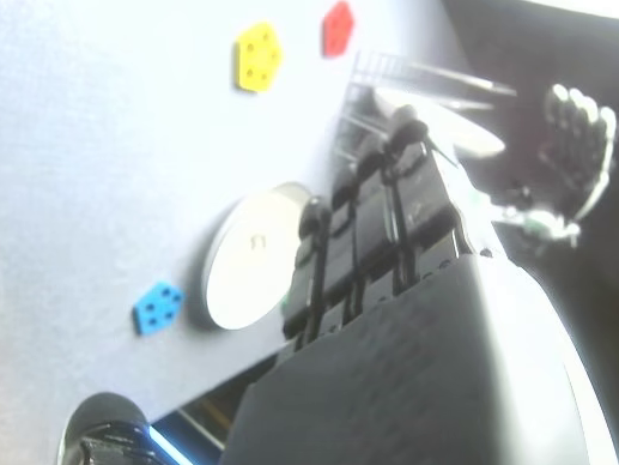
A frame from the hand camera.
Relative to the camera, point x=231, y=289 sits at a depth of 16.5 inches.
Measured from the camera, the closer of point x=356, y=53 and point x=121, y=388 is point x=121, y=388.
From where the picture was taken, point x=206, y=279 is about 14.4 inches away.
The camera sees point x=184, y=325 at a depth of 15.9 inches.
